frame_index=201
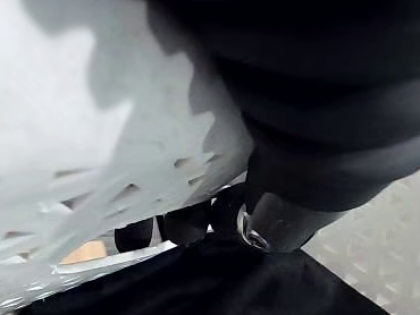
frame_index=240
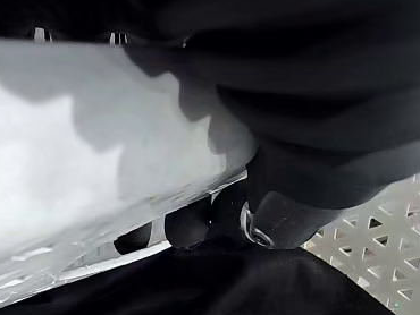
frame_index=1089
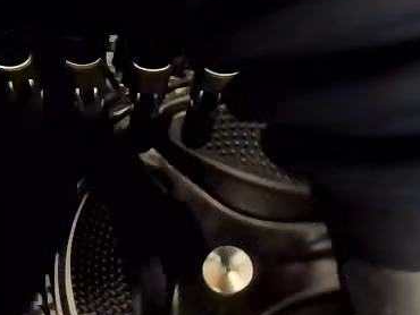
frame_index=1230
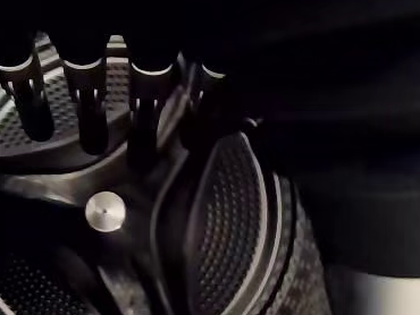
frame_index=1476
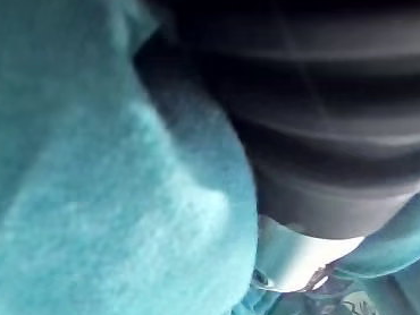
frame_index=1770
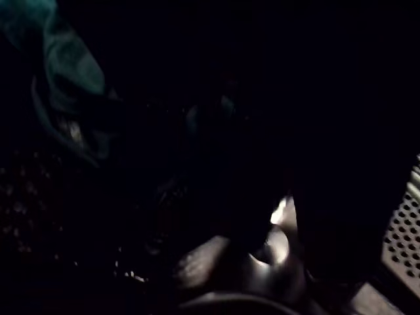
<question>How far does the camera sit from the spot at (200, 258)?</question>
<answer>170 mm</answer>
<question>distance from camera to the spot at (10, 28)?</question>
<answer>124 mm</answer>
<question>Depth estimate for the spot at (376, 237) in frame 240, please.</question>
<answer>184 mm</answer>
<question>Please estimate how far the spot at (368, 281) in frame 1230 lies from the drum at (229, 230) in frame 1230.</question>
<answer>386 mm</answer>
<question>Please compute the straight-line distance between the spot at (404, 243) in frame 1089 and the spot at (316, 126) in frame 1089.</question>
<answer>66 mm</answer>
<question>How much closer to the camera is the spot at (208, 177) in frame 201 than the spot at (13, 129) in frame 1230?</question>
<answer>402 mm</answer>
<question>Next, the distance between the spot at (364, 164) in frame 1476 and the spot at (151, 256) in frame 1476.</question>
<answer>50 mm</answer>
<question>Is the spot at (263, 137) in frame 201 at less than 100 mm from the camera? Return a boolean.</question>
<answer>true</answer>
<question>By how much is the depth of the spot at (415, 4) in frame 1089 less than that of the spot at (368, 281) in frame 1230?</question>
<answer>57 mm</answer>
